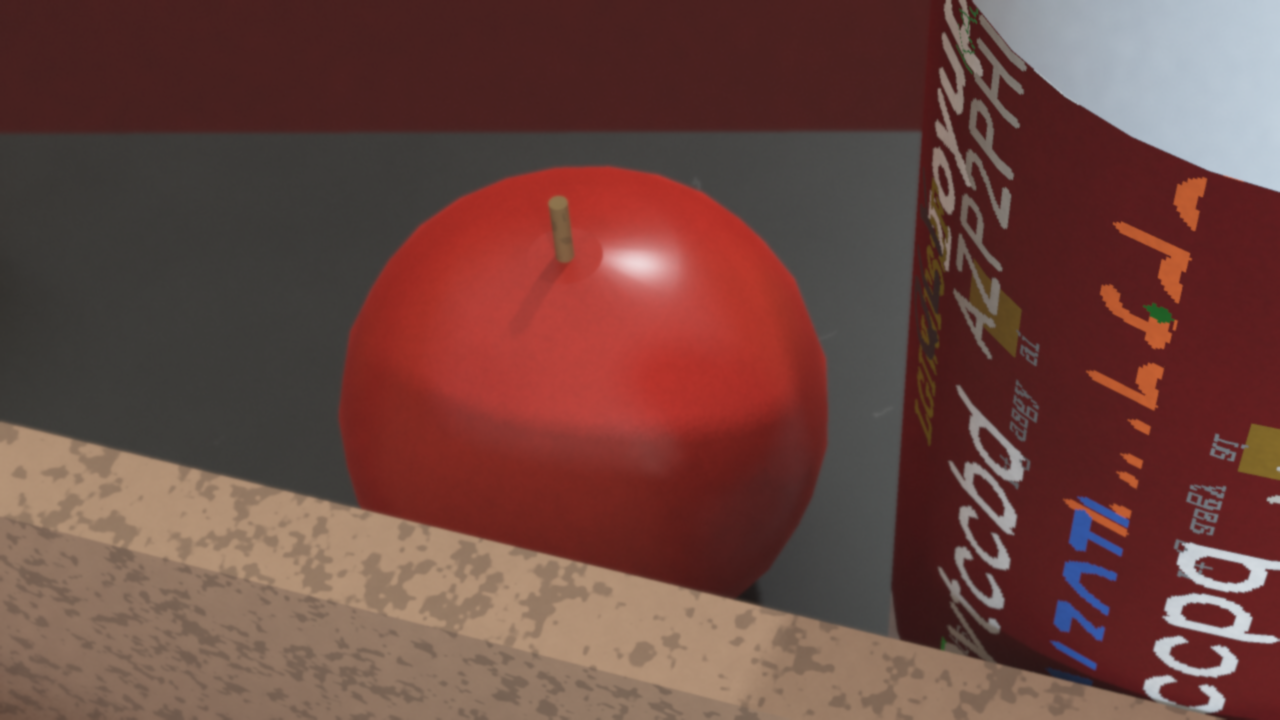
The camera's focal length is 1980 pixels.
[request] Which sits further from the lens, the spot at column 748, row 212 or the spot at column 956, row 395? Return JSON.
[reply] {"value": "spot at column 748, row 212"}
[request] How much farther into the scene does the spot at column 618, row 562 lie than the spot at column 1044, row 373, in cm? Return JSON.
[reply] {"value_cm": 7.9}
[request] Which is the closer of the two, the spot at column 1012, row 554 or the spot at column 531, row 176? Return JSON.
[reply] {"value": "spot at column 1012, row 554"}
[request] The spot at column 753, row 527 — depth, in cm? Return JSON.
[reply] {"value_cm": 26.9}
